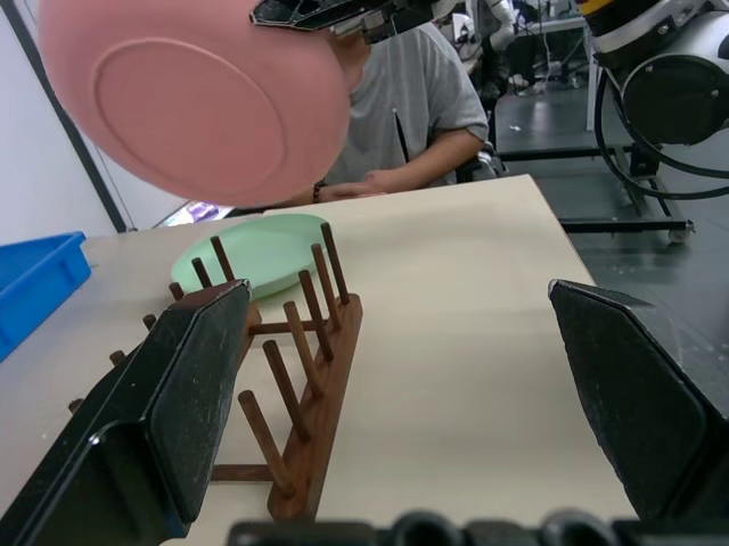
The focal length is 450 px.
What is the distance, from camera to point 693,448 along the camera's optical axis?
2.39 inches

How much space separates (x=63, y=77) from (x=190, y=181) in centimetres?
9.2

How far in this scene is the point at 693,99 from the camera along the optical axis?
0.290 m

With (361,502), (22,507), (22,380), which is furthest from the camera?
(22,380)

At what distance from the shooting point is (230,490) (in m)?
0.287

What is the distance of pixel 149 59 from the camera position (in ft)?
0.791

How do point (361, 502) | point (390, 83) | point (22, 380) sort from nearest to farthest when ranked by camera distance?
point (361, 502) → point (22, 380) → point (390, 83)

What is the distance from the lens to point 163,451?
0.204ft

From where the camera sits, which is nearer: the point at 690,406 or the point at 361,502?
the point at 690,406

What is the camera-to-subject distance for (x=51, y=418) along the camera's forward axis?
39.9cm

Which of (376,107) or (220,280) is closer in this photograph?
(220,280)

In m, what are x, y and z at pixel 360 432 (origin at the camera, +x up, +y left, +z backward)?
(-0.107, 0.003, -0.306)

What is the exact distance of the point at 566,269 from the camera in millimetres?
426

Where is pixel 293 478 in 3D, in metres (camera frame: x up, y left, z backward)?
(-0.123, 0.043, -0.270)

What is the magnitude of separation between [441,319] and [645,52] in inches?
9.64

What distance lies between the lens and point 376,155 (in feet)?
3.171

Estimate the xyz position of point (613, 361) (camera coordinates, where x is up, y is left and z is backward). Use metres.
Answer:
(-0.015, -0.044, -0.078)

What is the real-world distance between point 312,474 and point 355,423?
0.171ft

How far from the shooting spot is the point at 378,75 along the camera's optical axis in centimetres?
90.2

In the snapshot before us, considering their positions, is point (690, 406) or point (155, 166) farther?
point (155, 166)

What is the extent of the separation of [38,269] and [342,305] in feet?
1.368

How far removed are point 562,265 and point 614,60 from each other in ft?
0.613
